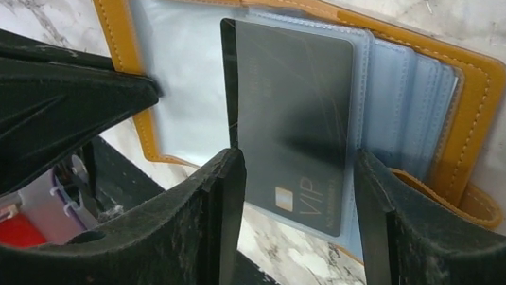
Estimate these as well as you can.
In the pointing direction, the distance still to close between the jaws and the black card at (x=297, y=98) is 2.0 centimetres.
